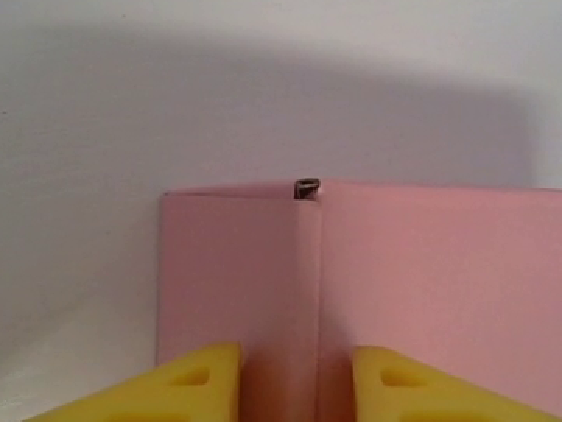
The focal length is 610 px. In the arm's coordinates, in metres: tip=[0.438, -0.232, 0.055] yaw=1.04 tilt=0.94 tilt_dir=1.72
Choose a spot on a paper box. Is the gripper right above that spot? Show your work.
Paper box: at (500, 305)
Going straight down, the gripper lands at: (175, 341)
Gap right in the picture: about 0.036 m
Gap up in the picture: about 0.008 m
Picture right, in the arm's axes = (cos(yaw), sin(yaw)) = (cos(1.04), sin(1.04)) = (0.506, 0.862)
Picture up, in the arm's axes = (-sin(yaw), cos(yaw)) = (-0.862, 0.506)
Move = gap right * picture right + gap up * picture up = 0.036 * (0.506, 0.862) + 0.008 * (-0.862, 0.506) = (0.011, 0.035) m
New position = tip + move = (0.438, -0.232) + (0.011, 0.035) = (0.449, -0.197) m
Length of the move = sqrt(0.011^2 + 0.035^2) = 0.037 m
Lined up (within 0.02 m)? 0.037 >= 0.02, so no
